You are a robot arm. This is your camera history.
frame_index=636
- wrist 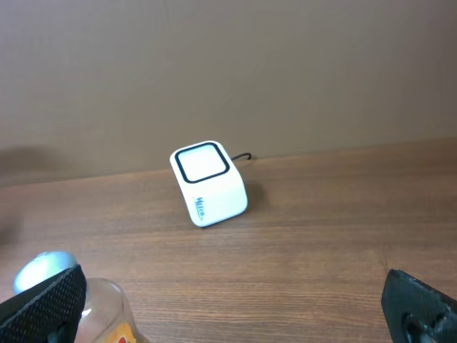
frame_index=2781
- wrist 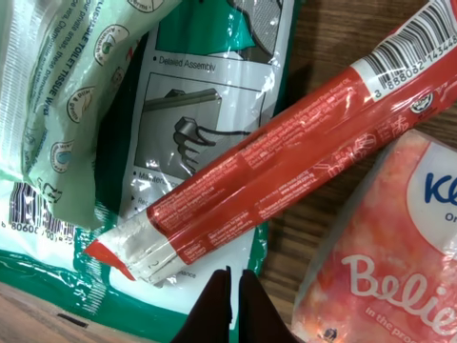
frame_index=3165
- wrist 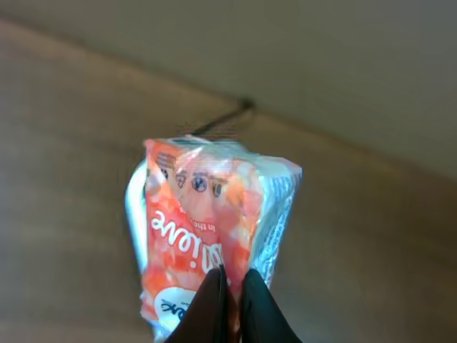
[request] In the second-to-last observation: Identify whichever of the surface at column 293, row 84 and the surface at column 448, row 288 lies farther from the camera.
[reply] That would be the surface at column 293, row 84.
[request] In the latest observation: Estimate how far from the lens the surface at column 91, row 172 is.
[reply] About 9.9 in from the camera.
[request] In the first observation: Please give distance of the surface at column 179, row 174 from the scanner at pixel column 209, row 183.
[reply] It comes to 2.0 in.
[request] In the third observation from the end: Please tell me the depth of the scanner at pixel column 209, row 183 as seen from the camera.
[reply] About 17.7 in.
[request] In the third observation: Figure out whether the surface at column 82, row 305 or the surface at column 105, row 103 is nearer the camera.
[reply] The surface at column 82, row 305 is closest.
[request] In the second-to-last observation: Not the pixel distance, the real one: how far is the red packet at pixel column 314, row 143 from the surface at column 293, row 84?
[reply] Just about 1.2 in.
